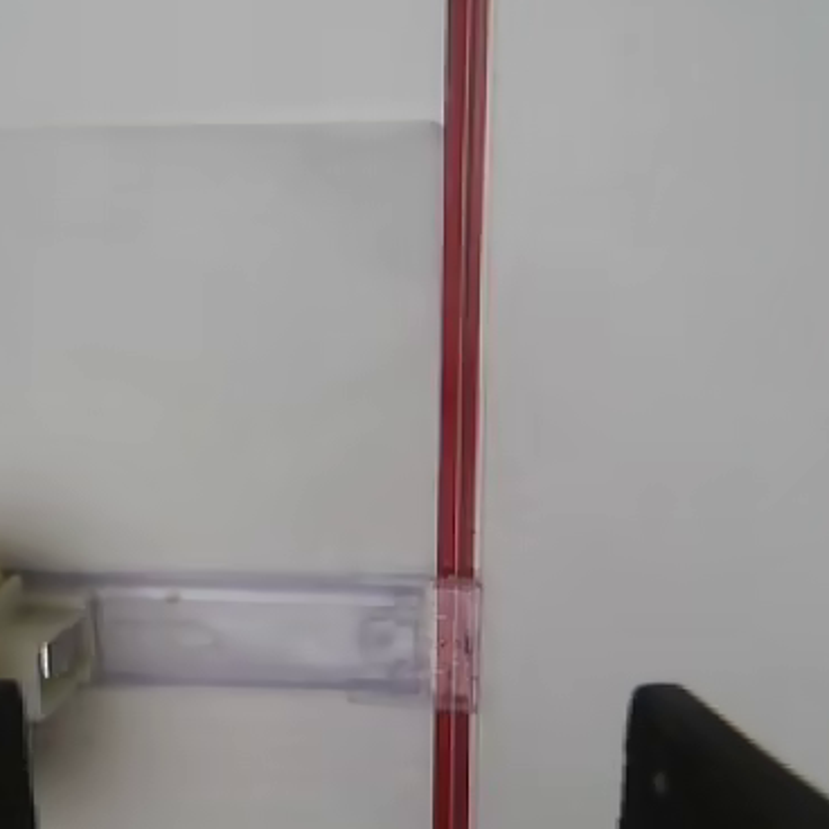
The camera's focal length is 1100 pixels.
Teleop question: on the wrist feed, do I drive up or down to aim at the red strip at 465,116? The answer is up.
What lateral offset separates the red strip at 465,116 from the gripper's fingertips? It's 3.6 cm right.
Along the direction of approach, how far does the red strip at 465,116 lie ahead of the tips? Still 19.7 cm.
